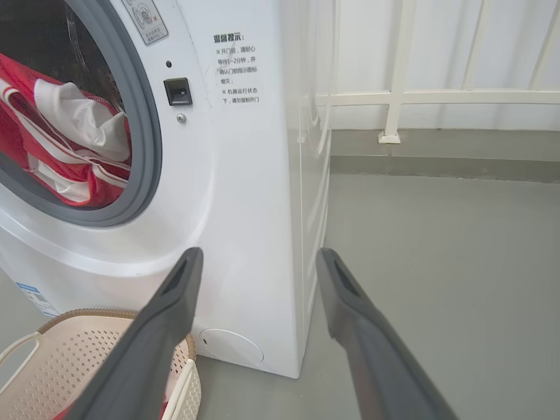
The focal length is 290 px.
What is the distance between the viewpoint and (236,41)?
0.18 meters

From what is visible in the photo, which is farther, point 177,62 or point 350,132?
point 350,132

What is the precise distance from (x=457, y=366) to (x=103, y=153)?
1.848 ft

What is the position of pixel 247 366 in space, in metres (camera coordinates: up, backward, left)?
(-0.240, -0.435, 0.050)

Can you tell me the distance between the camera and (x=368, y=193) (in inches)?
33.48

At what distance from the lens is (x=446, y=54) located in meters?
0.83

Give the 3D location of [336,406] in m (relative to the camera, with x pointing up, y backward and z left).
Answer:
(-0.278, -0.410, -0.079)

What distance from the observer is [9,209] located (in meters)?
0.38

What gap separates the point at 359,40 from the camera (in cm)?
82.2

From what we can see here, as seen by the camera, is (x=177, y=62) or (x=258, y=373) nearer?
(x=177, y=62)

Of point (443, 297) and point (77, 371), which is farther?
point (443, 297)

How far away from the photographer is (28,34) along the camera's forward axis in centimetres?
40.3

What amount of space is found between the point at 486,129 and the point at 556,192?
30.0cm

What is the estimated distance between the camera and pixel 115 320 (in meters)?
0.42

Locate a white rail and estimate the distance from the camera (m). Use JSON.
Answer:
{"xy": [401, 99], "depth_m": 0.881}

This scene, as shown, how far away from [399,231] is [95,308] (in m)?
0.66

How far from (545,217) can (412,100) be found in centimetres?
44.8

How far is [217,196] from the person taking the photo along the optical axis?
257 mm
